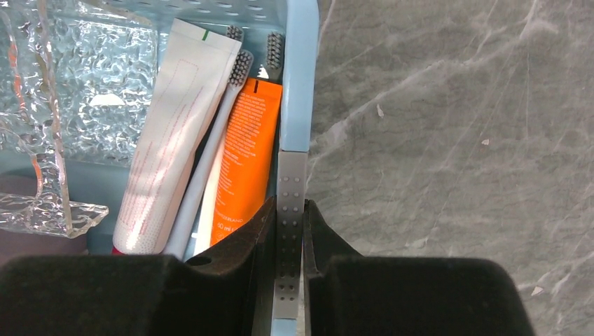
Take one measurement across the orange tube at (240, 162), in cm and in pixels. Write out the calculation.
True span: about 2.9 cm
Opposite edges: (222, 160), (269, 167)
Span in pixels = sqrt((269 - 222)^2 + (167 - 160)^2) = 48 px
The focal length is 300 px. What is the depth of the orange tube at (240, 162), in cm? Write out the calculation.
Depth = focal length * true span / span in pixels = 300 * 2.9 / 48 = 18.1 cm
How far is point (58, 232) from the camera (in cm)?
13.1
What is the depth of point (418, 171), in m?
0.211
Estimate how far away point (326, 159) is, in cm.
20.7
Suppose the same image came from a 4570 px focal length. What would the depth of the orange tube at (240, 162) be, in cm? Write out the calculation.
Depth = focal length * true span / span in pixels = 4570 * 2.9 / 48 = 276.1 cm
